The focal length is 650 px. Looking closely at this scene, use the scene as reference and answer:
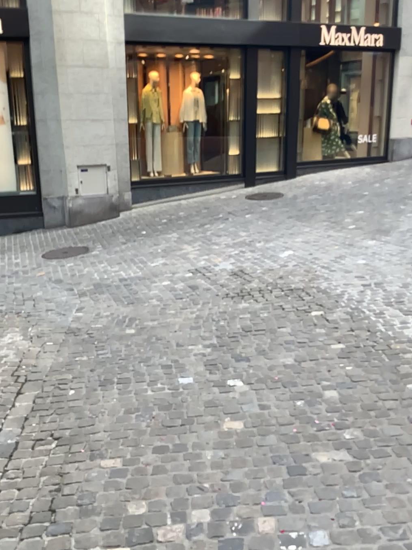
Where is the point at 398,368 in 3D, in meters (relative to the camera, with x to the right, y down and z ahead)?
(1.19, 0.58, 4.04)

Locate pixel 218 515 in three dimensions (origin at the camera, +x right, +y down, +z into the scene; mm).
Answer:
(52, 980, 2613)

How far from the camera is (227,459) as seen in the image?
3.07m

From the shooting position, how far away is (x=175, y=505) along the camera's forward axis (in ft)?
8.85

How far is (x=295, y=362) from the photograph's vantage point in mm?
4276

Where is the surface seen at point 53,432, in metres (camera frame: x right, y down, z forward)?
(-0.83, 0.86, 3.48)

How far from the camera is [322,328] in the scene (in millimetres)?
4875

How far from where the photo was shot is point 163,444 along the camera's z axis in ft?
10.7

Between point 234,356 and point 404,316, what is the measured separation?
144 cm

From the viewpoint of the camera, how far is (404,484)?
2.76 meters

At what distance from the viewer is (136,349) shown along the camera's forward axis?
15.4 ft

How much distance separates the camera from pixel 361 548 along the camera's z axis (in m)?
2.35

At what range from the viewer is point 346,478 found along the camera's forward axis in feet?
9.30
